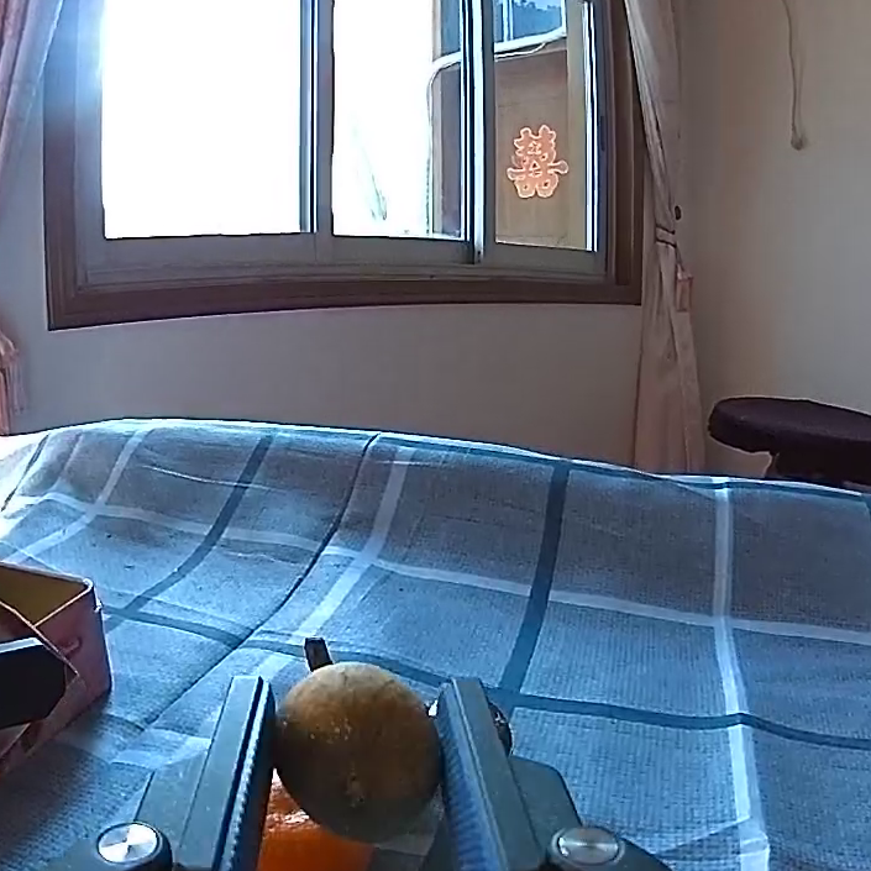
- Judging from the image, how far is the cloth at pixel (741,686) from the brownish round fruit at pixel (356,735)? [inches]
- 10.9 in
- Ignore everything else; how wide is the brownish round fruit at pixel (356,735)? [inches]
- 1.1 in
- Depth to the brownish round fruit at pixel (356,735), please. [inches]
- 4.2 in
